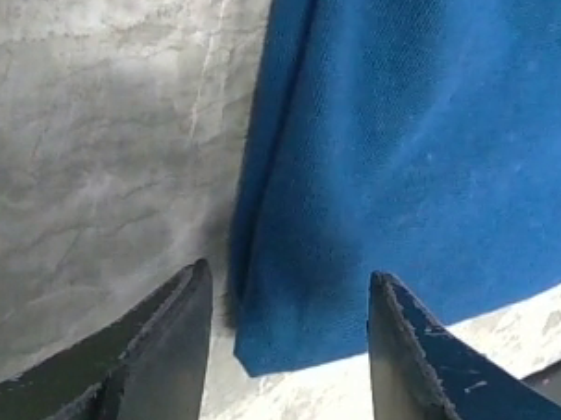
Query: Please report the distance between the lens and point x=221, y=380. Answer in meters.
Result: Approximately 0.184 meters
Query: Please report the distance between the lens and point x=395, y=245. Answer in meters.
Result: Approximately 0.181 meters
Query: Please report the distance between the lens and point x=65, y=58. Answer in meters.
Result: Approximately 0.120 meters
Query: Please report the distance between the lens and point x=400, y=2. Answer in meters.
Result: Approximately 0.142 meters
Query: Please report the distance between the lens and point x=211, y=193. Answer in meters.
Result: Approximately 0.153 meters
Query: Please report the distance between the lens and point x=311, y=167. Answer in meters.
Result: Approximately 0.153 meters
